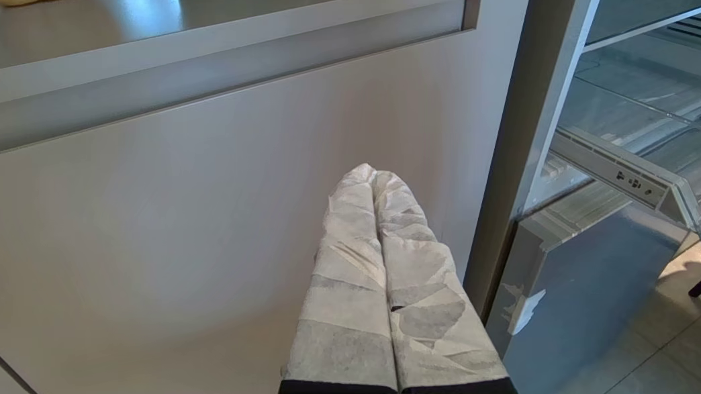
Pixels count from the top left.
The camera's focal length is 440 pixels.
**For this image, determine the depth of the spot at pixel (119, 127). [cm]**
around 27.5 cm

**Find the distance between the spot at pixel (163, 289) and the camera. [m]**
around 0.362 m

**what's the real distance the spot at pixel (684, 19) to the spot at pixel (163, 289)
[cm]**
around 73.8 cm

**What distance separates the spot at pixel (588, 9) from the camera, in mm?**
around 435 mm

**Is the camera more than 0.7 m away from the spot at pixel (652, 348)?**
yes

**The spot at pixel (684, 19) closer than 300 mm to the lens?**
no

